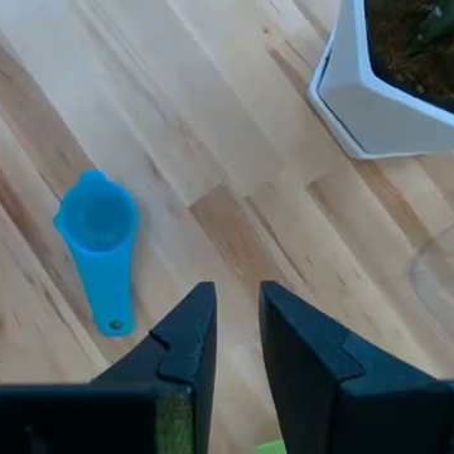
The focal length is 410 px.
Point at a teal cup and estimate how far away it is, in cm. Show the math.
Location: (96, 227)
Edges: (95, 169), (95, 325)
Size in pixels = 325 - 169 = 156 px
Real size ≈ 13.0 cm
Distance = focal length * real size / size in pixels = 410 * 13.0 / 156 = 34.2 cm
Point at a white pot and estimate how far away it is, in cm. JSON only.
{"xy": [421, 106], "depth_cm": 20.6}
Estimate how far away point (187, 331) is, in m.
0.07
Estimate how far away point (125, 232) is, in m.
0.33
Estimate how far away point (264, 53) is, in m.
0.35
